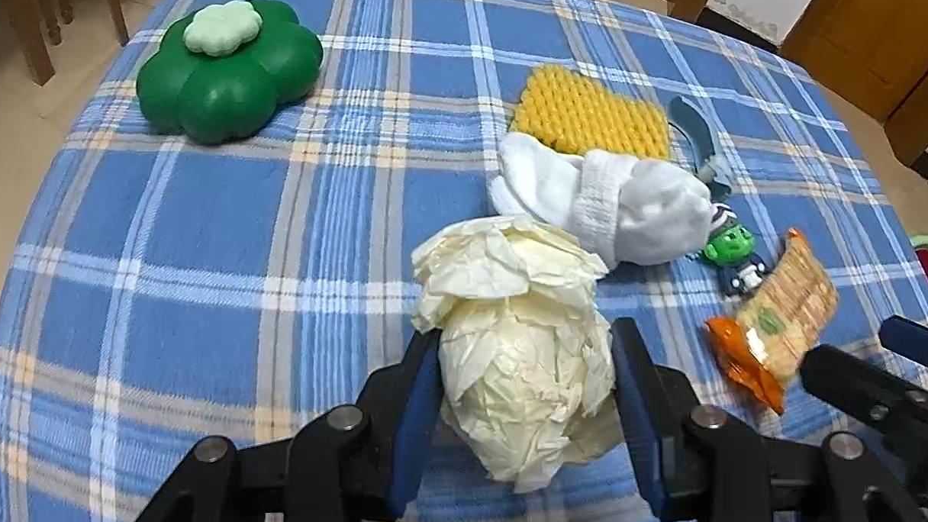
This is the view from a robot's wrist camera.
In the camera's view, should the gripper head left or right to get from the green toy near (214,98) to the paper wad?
Right.
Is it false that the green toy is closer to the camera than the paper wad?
Yes.
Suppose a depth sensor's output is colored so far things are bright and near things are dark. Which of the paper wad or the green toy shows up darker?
The paper wad.
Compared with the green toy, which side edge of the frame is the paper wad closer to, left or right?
Right.
